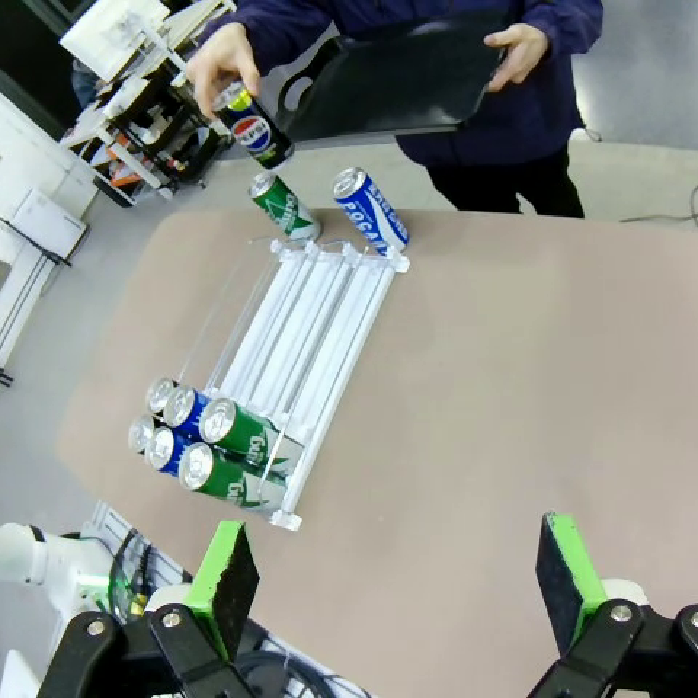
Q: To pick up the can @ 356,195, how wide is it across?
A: Around 5.3 cm.
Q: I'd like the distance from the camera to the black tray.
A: Around 57.0 cm.
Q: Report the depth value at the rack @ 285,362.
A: Around 71.6 cm.
